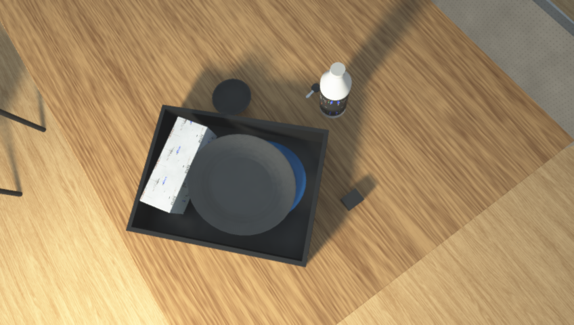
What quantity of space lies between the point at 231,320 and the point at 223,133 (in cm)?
43.7

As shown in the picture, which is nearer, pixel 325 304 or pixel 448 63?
pixel 325 304

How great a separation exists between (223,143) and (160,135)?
0.161 meters

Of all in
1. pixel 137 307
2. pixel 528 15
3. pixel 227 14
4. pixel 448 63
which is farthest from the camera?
pixel 137 307

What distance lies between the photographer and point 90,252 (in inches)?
67.49

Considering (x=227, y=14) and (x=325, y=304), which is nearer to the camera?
(x=325, y=304)

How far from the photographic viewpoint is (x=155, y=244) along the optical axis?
783mm

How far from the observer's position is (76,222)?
5.766 feet

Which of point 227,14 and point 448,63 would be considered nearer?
point 448,63

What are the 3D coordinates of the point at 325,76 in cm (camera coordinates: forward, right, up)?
(69.3, 8.1, 18.1)

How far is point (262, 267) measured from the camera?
752mm

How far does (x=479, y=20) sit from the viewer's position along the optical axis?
0.785 metres

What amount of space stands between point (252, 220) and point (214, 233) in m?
0.135

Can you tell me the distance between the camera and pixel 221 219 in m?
0.672

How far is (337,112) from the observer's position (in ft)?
2.590

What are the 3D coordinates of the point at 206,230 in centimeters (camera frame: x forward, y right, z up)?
(77.8, -19.1, -16.1)

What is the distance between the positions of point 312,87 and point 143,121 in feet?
1.470

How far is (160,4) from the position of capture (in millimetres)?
943

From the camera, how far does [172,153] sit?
713 millimetres

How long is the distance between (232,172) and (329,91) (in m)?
0.276

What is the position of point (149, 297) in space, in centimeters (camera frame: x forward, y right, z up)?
(163.7, -68.2, -67.2)

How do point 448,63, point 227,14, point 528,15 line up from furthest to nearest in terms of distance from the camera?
1. point 227,14
2. point 448,63
3. point 528,15

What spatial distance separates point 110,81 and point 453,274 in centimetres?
161.3
